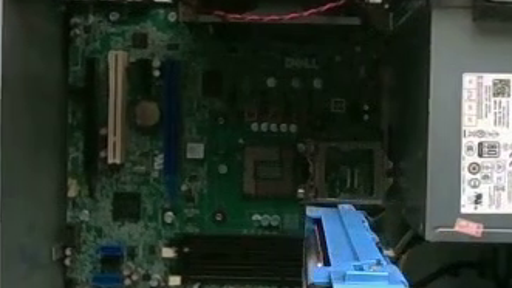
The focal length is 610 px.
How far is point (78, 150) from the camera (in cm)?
47.3
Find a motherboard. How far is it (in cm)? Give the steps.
Position in the image: (215, 127)
Edge pixels: (69, 160), (386, 167)
Apparent span = sqrt((386 - 69)^2 + (167 - 160)^2) = 317 px
Actual span ≈ 24.4 cm
Distance = focal length * actual span / apparent span = 610 * 24.4 / 317 = 47.0 cm
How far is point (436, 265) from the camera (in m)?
0.49
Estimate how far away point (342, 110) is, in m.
0.47
